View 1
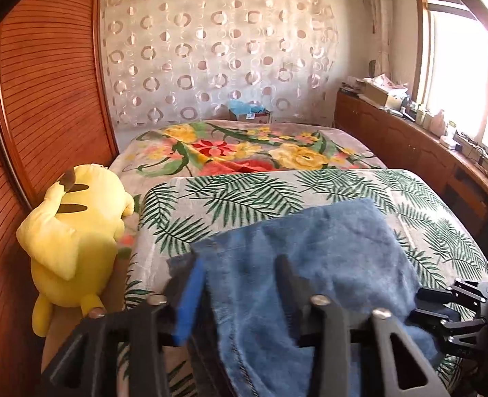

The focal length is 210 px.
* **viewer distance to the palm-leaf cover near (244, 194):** 337 mm
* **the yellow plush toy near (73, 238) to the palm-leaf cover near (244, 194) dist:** 340 mm
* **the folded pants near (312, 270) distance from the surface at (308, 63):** 2089 mm
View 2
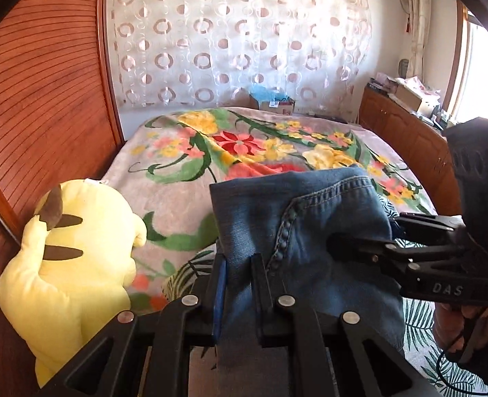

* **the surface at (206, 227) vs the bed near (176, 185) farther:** the bed near (176, 185)
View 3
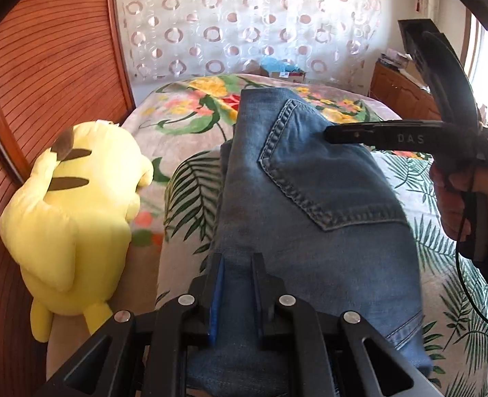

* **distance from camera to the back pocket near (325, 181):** 138 mm
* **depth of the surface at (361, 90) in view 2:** 1643 mm
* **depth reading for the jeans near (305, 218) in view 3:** 124 mm
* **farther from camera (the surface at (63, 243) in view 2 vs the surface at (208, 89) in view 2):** the surface at (208, 89) in view 2
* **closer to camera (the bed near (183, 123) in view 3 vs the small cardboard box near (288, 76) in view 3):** the bed
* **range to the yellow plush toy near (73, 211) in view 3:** 241 mm
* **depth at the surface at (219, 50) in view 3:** 1417 mm
